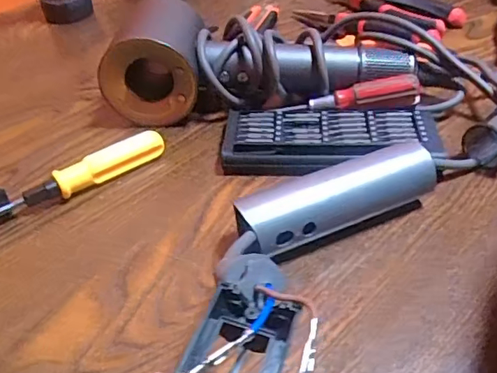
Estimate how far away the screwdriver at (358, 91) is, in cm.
40.2
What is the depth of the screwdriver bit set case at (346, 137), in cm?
38.6
